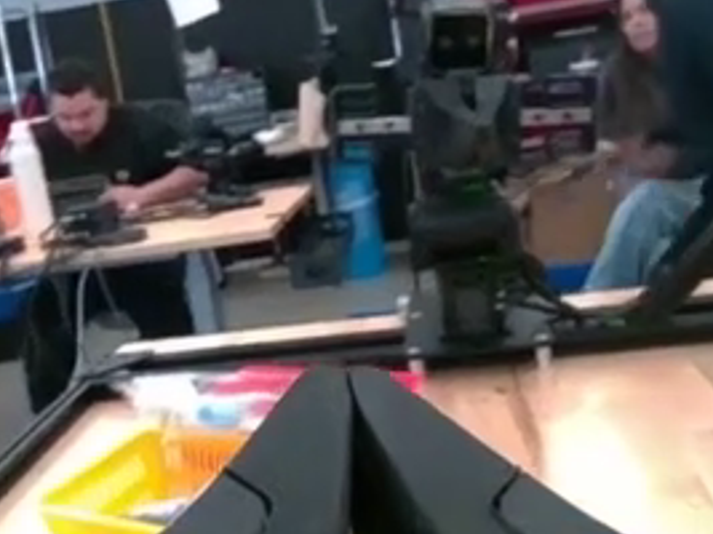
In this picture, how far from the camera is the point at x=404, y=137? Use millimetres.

The camera is 606mm from the point at x=404, y=137.

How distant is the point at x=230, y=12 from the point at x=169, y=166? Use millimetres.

About 2152mm apart.

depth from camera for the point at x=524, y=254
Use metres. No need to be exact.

About 0.78m from the camera.

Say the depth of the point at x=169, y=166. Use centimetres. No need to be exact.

278cm or so.

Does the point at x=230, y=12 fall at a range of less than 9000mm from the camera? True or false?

True.

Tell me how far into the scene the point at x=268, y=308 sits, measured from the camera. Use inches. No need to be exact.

It's 132in away.

